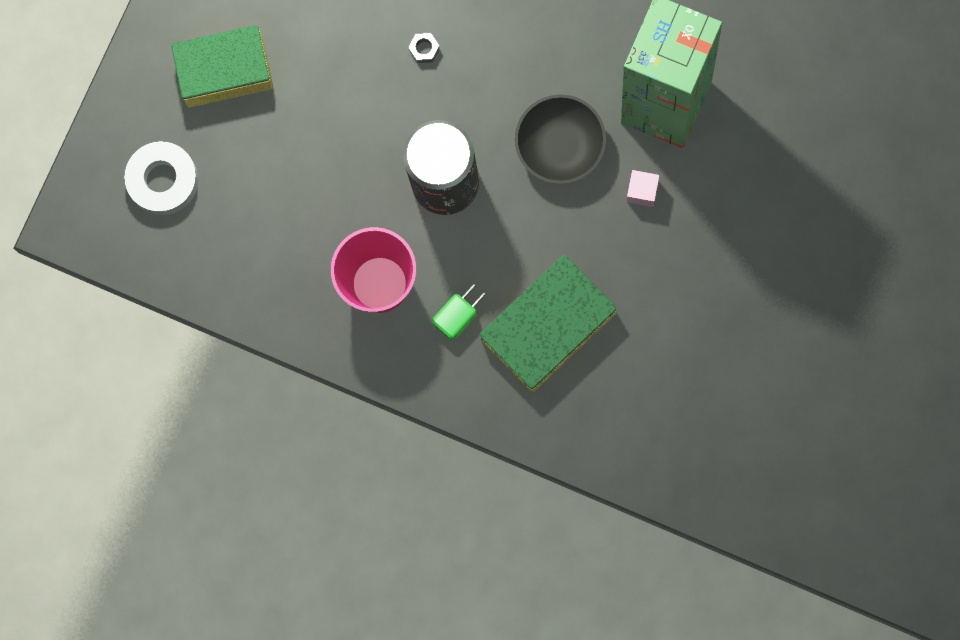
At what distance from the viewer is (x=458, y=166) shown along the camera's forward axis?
2.415 metres

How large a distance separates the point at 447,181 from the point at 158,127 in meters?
0.327

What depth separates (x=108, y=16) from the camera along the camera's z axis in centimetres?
340.3

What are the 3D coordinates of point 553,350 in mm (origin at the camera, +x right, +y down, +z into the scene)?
(70, 29, 2480)

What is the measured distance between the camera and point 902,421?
2.480 m

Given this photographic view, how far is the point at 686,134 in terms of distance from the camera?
2.491m

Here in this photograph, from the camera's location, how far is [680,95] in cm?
234.5

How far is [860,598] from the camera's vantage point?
8.052 feet

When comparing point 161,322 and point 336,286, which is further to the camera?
point 161,322

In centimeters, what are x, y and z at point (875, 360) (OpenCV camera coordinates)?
(37.8, 3.9, 249.1)

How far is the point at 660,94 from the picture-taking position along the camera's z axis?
237.1cm

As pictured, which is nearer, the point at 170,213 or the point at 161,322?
the point at 170,213

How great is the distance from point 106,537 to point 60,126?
538 millimetres

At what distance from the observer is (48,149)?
3.377 metres

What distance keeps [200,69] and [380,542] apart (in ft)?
3.025

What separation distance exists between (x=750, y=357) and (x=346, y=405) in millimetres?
917

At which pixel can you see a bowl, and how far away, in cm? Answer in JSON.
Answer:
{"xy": [560, 139], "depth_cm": 253.6}
